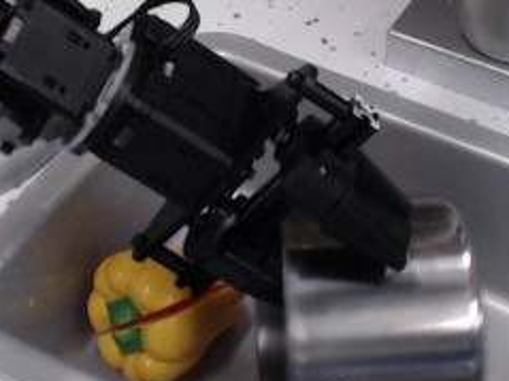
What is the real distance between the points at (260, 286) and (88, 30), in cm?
10.3
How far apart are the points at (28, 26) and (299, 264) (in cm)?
12.5
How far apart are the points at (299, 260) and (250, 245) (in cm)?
2.1
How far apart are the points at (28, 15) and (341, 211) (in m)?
0.113
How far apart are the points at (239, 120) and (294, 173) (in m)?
0.031
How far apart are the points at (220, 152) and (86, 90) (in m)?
0.045
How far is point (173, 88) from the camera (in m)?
0.405
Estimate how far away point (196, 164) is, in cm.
40.2
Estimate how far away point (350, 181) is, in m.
0.404
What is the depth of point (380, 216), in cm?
41.9
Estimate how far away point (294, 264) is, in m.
0.440
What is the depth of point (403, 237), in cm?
41.2
